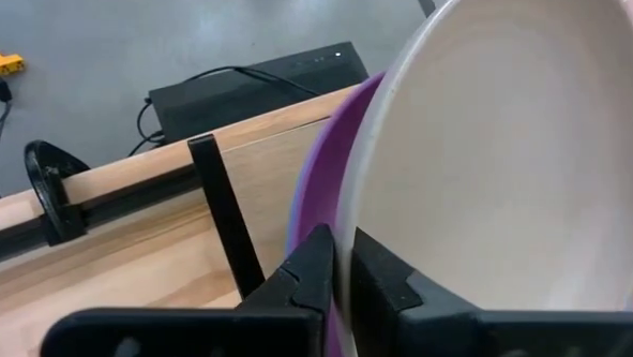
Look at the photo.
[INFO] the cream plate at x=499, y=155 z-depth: 0.143 metres
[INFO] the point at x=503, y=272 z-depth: 0.151 metres
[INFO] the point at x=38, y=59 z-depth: 1.036 metres
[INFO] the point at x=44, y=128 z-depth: 1.007 metres
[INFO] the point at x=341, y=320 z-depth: 0.091 metres
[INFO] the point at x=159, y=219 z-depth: 0.292 metres
